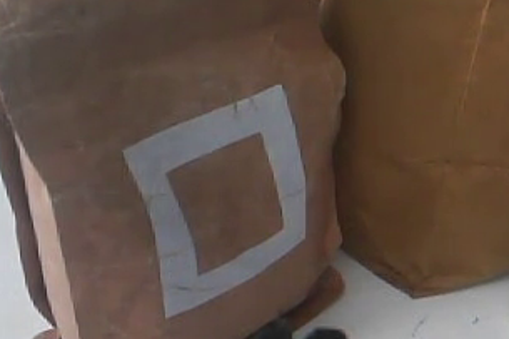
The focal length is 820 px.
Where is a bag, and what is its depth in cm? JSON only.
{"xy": [164, 84], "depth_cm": 24.8}
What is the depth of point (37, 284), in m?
0.282
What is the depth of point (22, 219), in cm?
26.2
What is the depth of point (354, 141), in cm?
31.9
